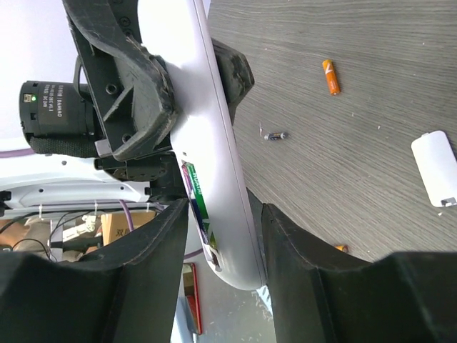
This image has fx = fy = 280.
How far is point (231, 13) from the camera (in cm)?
52.9
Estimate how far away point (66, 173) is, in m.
0.334
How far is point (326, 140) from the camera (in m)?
0.329
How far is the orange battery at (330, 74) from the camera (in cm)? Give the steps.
Physical size ≈ 4.3 cm
Edge pixels: (326, 60), (336, 95)
Apparent size = sqrt((336 - 326)^2 + (95 - 60)^2) = 36 px
Depth = focal length * physical size / apparent size = 280 * 4.3 / 36 = 33.4 cm
